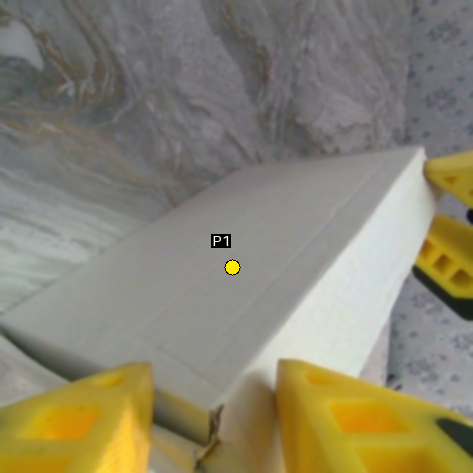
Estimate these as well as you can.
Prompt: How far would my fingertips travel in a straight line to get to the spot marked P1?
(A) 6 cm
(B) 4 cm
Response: (A) 6 cm

